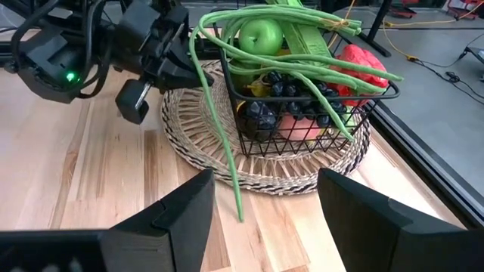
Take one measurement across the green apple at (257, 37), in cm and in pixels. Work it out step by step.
Physical span: about 7.6 cm
Opposite edges: (239, 37), (282, 37)
Apparent span = 282 - 239 = 43 px
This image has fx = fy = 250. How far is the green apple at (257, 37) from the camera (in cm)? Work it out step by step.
Depth = focal length * physical span / apparent span = 250 * 7.6 / 43 = 44.2 cm
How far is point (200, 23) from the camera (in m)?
0.36
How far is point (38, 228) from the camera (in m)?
0.27
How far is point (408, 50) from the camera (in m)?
2.99
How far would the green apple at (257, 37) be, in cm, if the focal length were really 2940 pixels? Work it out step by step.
Depth = focal length * physical span / apparent span = 2940 * 7.6 / 43 = 519.6 cm
